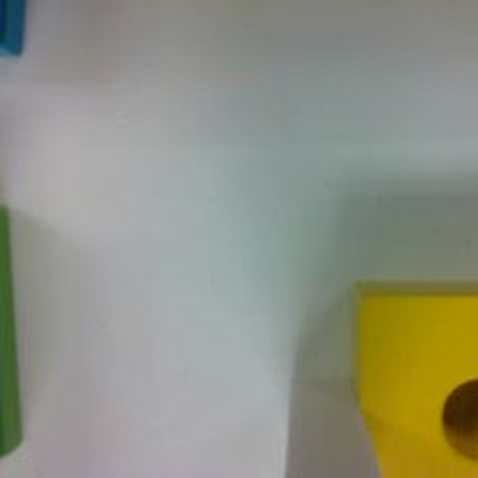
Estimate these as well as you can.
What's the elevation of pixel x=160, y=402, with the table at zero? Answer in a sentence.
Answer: It's 0.0 centimeters up.
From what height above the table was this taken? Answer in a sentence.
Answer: The camera is at 15.2 centimeters.
